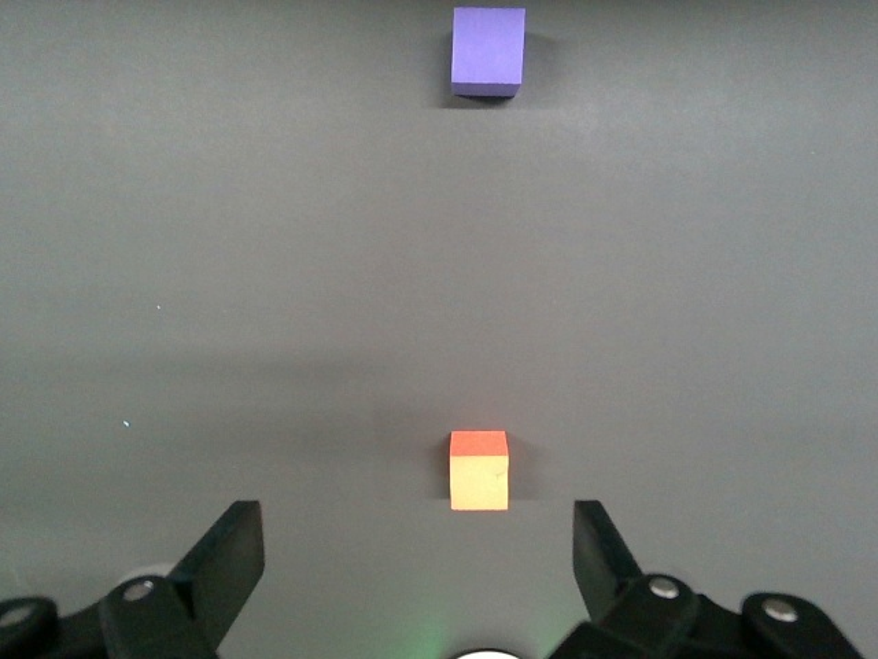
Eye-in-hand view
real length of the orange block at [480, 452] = 0.082 m
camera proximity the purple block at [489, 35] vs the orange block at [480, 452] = the purple block
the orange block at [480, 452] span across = 0.058 m
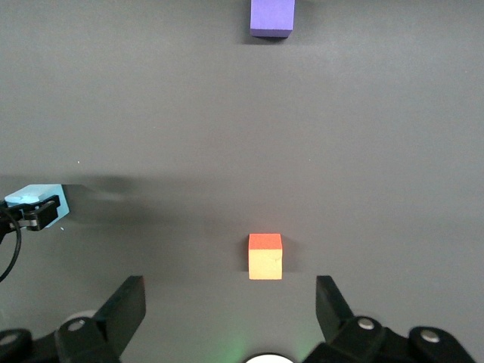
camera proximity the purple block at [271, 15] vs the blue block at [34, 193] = the purple block
